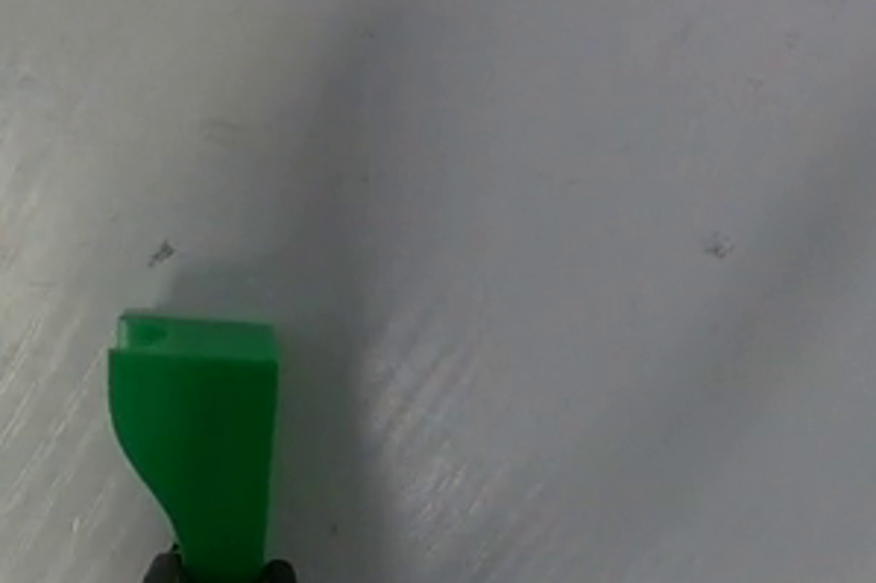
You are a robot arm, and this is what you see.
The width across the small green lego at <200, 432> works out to 1.6 cm.
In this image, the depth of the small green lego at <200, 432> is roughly 12.7 cm.
